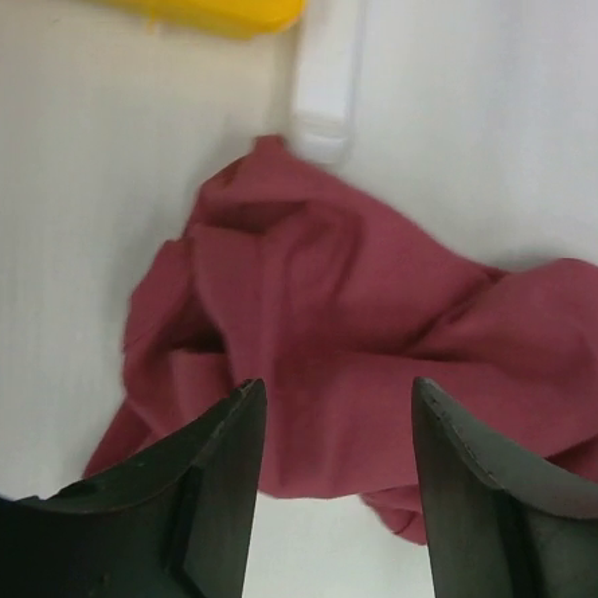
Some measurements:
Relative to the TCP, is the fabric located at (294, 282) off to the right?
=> nope
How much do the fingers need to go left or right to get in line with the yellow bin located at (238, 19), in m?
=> left 0.04 m
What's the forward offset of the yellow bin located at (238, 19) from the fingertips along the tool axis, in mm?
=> about 150 mm
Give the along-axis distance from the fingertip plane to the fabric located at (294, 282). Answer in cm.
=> about 10 cm
